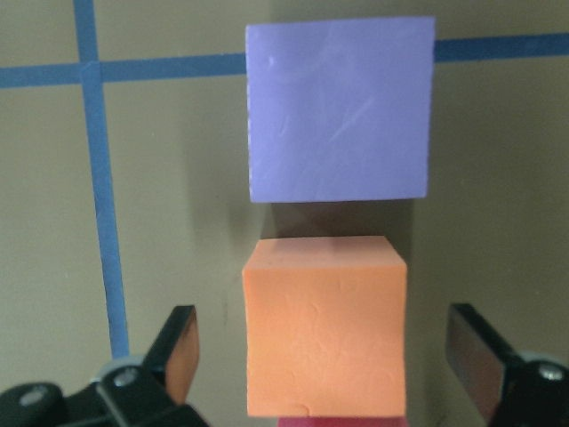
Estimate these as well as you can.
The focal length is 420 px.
(1) Please say distance from gripper finger tip until the purple cube located at (339, 89). Roughly is fine.
Solution: 3 inches.
(2) Give the depth of the orange cube located at (324, 297) relative to the camera. Roughly is fine.
Solution: 6 inches.
